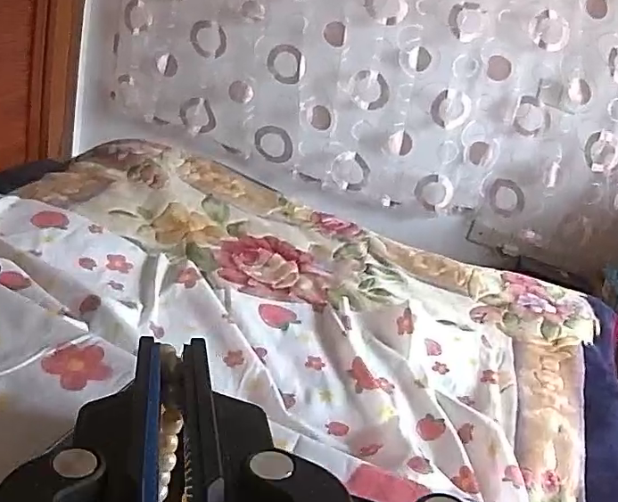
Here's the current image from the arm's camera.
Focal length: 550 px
Can you tell how far the surface at (174, 41) is from the camera, in feet? Just the number.
6.7
the depth at the surface at (102, 83), in feet? Just the number.
7.1
camera to the surface at (271, 242) distance pls
[feet] Just the number.
4.2
Need depth of the surface at (154, 201) from the camera. [feet] Just the number.
4.0
